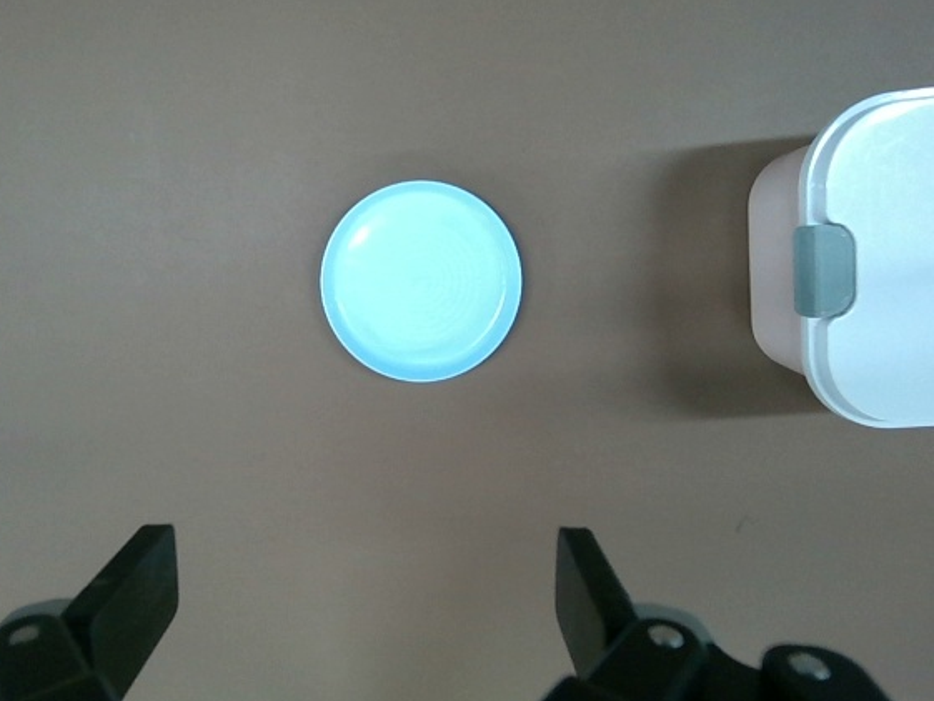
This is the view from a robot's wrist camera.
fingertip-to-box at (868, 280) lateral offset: 13.1 in right
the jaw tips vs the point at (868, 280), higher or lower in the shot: lower
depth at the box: 17.6 in
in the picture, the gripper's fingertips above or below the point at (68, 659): above
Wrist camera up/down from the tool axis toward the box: up
